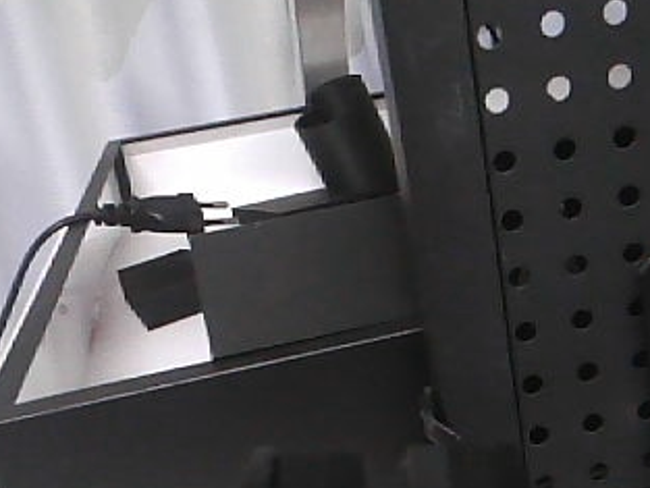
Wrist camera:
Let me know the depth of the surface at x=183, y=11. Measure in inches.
37.5 inches.

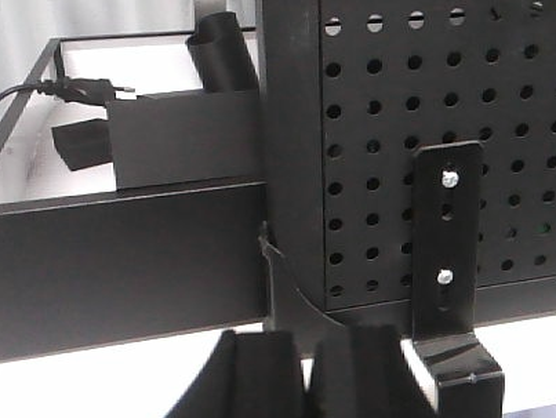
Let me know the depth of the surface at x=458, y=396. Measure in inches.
11.0 inches.

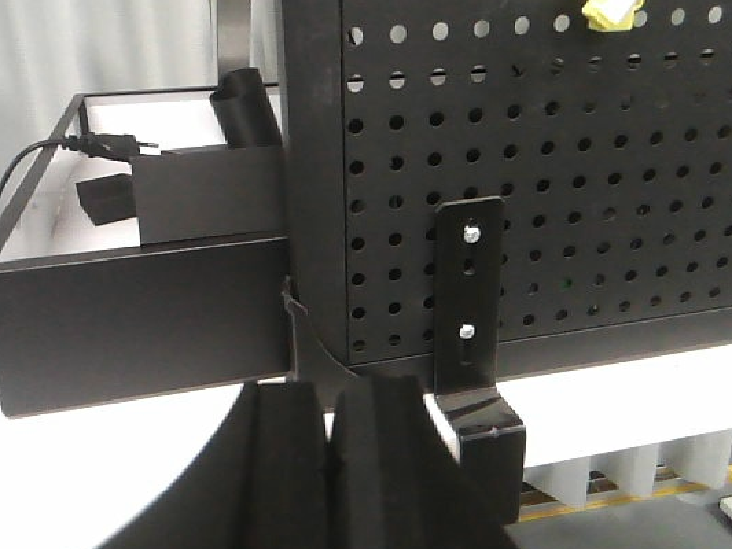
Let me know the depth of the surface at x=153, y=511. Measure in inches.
3.0 inches.

